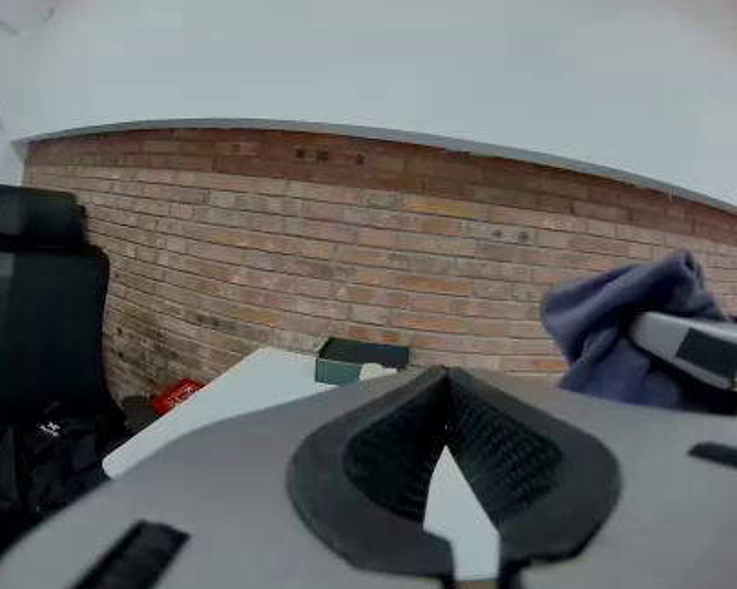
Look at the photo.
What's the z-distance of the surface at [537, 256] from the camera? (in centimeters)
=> 73.8 centimeters
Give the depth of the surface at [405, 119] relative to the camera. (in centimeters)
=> 60.6 centimeters
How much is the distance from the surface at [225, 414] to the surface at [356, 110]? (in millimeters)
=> 785 millimeters
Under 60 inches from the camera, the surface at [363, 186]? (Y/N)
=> Y
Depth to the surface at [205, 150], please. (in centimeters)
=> 88.9 centimeters
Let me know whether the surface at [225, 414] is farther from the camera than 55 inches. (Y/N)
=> N
